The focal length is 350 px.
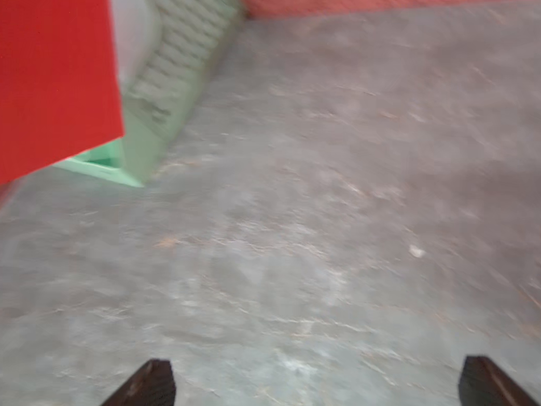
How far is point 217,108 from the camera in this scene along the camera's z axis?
0.489 m

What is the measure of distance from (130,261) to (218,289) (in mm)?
135

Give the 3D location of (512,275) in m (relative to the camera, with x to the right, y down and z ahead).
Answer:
(0.173, 0.048, 0.233)

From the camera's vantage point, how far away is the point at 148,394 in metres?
0.090

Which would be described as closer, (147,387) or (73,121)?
(147,387)

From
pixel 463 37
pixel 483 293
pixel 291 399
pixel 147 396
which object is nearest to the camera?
pixel 147 396

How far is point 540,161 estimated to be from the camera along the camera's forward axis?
9.99 inches

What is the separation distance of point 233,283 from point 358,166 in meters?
0.161

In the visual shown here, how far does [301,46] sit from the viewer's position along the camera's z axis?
18.24 inches

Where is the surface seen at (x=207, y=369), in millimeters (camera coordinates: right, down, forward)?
(-52, 134, 321)

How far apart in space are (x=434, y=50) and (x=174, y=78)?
1.122ft

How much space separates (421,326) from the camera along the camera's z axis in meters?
0.249

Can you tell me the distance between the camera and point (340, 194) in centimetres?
33.3

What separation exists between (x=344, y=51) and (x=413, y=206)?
223 mm

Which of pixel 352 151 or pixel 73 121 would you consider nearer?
pixel 73 121

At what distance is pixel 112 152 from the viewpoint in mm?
528

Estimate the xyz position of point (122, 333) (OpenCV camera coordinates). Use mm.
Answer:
(-149, 123, 388)

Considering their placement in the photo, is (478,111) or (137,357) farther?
(137,357)

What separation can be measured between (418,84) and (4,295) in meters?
0.580

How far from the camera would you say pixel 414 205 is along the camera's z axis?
0.291 metres

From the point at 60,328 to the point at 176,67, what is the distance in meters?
0.331

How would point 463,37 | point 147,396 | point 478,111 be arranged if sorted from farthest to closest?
point 463,37 > point 478,111 > point 147,396

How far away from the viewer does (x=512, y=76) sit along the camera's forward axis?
0.295 meters
